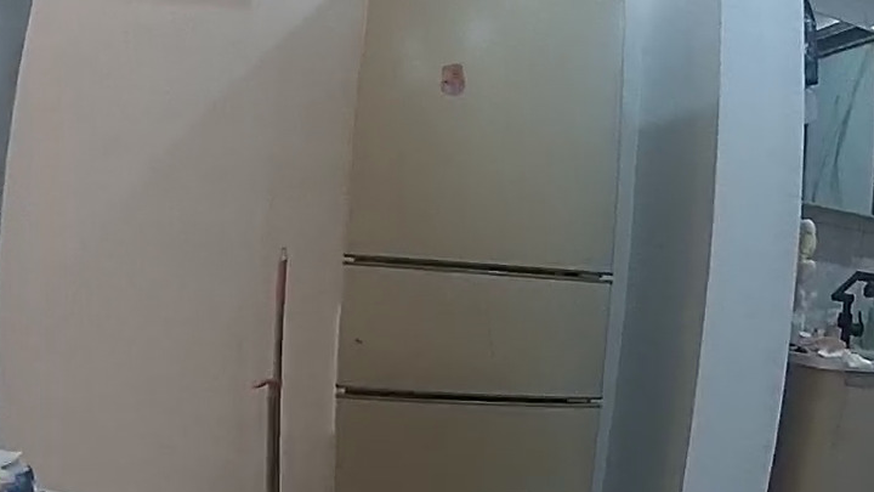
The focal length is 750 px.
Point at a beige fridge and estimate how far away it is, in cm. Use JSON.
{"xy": [492, 63], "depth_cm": 139.0}
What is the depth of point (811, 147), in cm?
211.7
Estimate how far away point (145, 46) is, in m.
1.753
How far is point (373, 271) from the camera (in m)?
1.381
